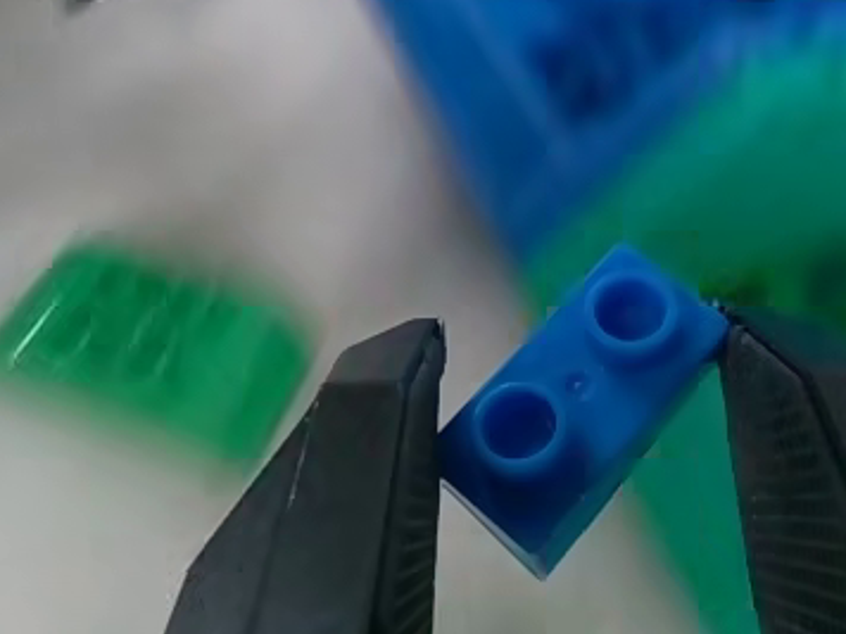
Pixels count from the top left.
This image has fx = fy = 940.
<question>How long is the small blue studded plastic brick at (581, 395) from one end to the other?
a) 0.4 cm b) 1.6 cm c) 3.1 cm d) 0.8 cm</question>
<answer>c</answer>
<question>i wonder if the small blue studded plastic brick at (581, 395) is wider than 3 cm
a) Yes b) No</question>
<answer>b</answer>
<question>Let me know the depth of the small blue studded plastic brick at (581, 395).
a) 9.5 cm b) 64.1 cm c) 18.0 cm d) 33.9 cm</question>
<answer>a</answer>
